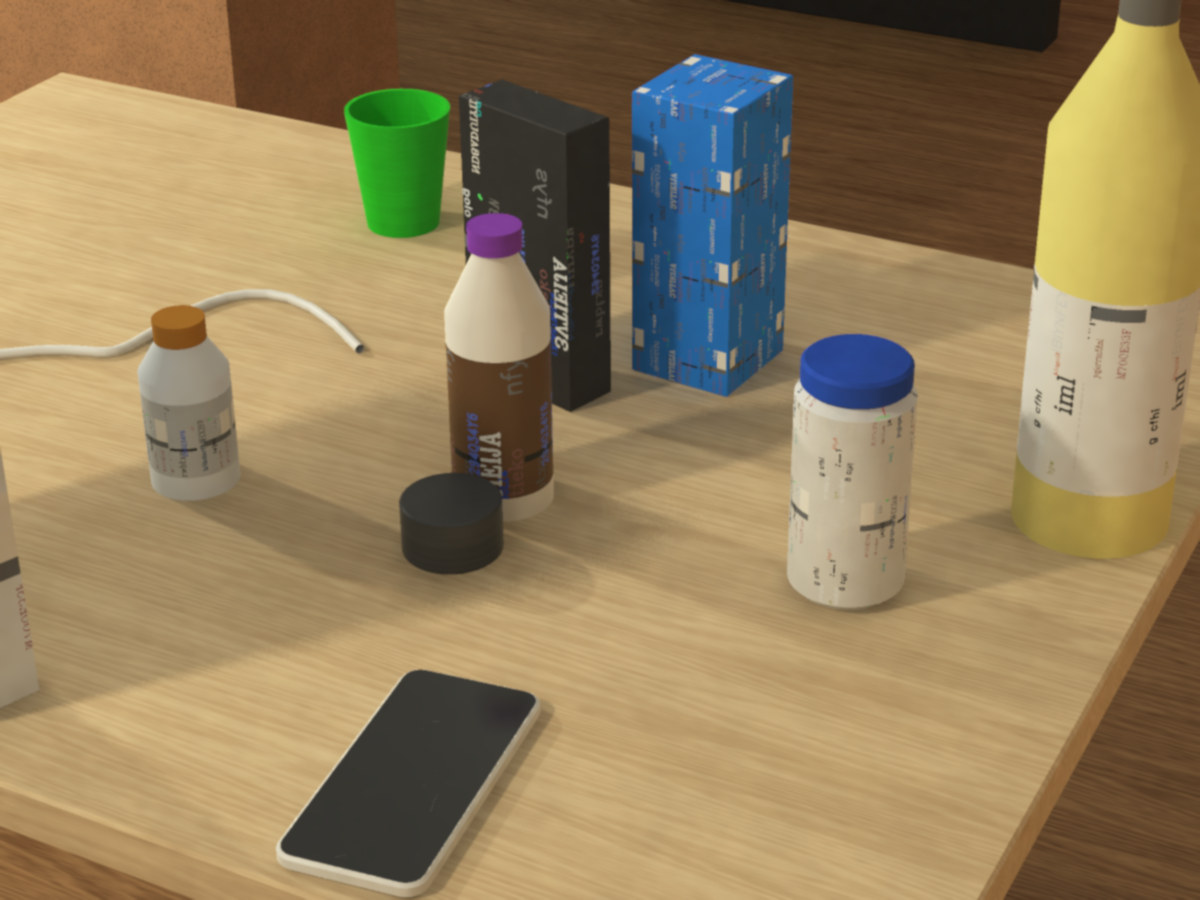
Query: what is distance of the spot at (442,521) to the camera
I need it in meters.
Result: The camera is 1.23 m from the spot at (442,521).
Query: does the spot at (730,394) exceed 2 m in distance from the camera
(yes/no)
Result: no
Query: How much is the distance from the bottle at (1113,297) to the phone at (409,783), in meters?
Result: 0.44 m
Query: Please tell me the depth of the phone at (409,783) as seen from the camera. I need it in meters.
Result: 1.08 m from the camera.
Query: Depth reading at the bottle at (1113,297), in meters?
Result: Roughly 1.18 m from the viewpoint.
Query: What is the distance between the camera and the spot at (1087,157), in meters?
Result: The camera is 1.15 m from the spot at (1087,157).
Query: Tell me the distance between the spot at (477,402) and the spot at (442,521). I need it in meters.
Result: Looks like 0.07 m.
